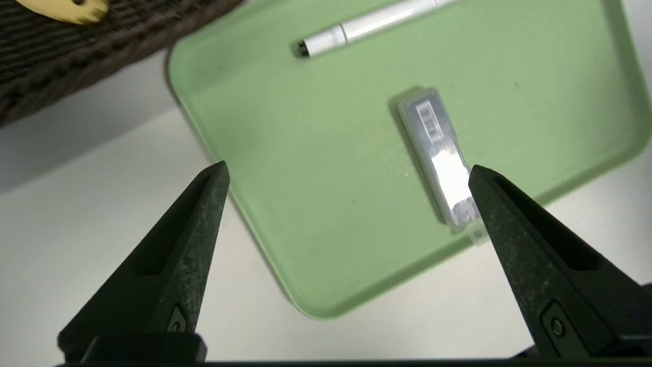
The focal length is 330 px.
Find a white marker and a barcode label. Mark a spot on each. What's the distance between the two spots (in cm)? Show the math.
White marker: pixel (354, 29), depth ≈ 25.9 cm
Barcode label: pixel (424, 107), depth ≈ 27.4 cm
Offset in the image plane ≈ 8.4 cm
Depth offset = 27.4 − 25.9 = 1.5 cm
Straight-line distance = √(offset in the image plane² + depth offset²) = √(8.4² + 1.5²) = 8.5 cm
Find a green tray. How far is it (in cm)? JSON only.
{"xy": [528, 64], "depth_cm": 29.6}
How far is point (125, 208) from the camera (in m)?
0.272
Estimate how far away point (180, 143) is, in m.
0.270
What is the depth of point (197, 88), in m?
0.264
